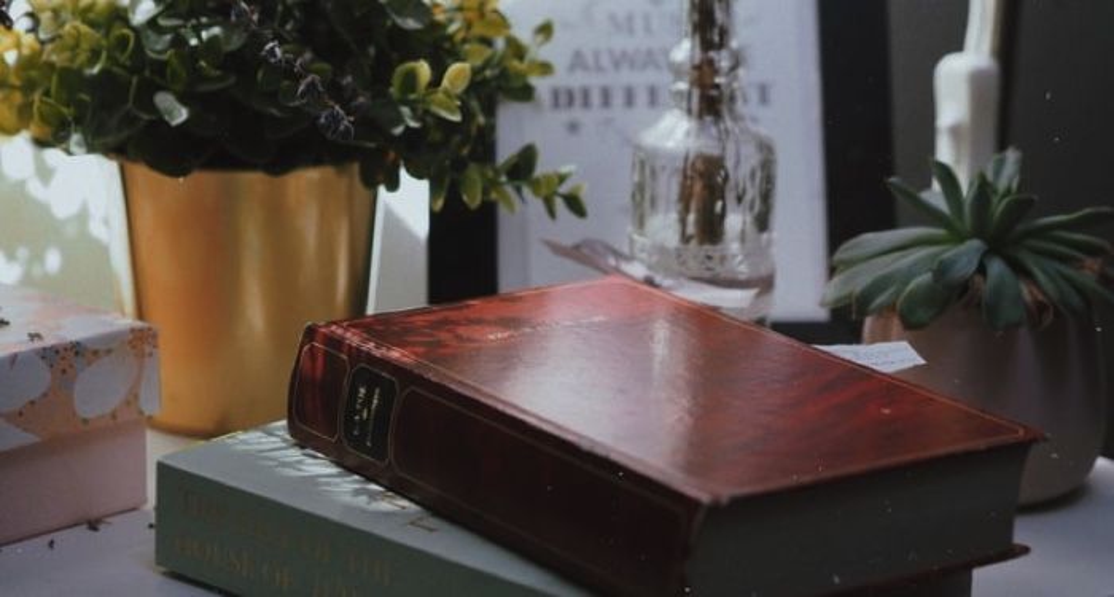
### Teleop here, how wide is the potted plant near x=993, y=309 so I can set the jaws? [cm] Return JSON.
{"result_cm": 13.5}

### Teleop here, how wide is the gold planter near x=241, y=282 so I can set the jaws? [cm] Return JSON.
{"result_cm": 12.8}

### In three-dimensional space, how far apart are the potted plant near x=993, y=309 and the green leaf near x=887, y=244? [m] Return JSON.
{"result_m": 0.061}

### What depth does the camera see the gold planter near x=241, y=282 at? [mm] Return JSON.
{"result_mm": 1180}

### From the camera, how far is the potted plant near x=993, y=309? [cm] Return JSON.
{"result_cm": 105.0}

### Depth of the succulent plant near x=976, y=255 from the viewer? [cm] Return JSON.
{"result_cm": 105.7}

